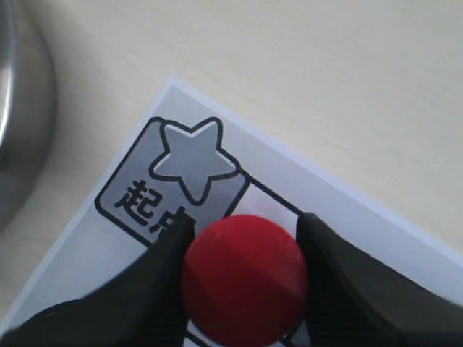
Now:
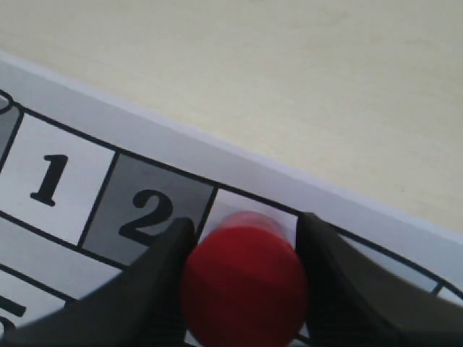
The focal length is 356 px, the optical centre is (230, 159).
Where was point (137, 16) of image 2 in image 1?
[390, 107]
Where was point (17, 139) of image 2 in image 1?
[238, 209]
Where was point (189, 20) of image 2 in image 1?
[449, 122]
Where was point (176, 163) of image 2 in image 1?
[411, 273]
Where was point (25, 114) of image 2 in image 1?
[251, 184]
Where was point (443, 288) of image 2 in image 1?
out of view
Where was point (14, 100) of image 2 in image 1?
[242, 167]
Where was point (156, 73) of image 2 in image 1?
[403, 170]
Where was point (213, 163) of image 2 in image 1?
[454, 283]
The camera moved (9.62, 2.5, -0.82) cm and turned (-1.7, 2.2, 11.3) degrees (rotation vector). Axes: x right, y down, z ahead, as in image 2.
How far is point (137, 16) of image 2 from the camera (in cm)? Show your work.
In image 1: (390, 107)
Lens distortion: small
Without the rotation = (390, 107) rotated by (1.7, -2.2, -11.3) degrees = (361, 68)
Disparity in x = 361 - 137 = 224 px
Pixels from centre = 361 - 230 = 131 px
Depth = (focal length × move right - pixels from centre × move ahead) / disparity = (356 × 9.62 - 131 × (-0.82)) / 224 = (3424.72 - (-107.42)) / 224 = 3532.14 / 224 = 15.8 cm
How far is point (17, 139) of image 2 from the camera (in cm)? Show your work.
In image 1: (238, 209)
Lens distortion: small
Without the rotation = (238, 209) rotated by (1.7, -2.2, -11.3) degrees = (233, 197)
Disparity in x = 233 - 17 = 216 px
Pixels from centre = 233 - 230 = 3 px
Depth = (focal length × move right - pixels from centre × move ahead) / disparity = (356 × 9.62 - 3 × (-0.82)) / 216 = (3424.72 - (-2.46)) / 216 = 3427.18 / 216 = 15.9 cm
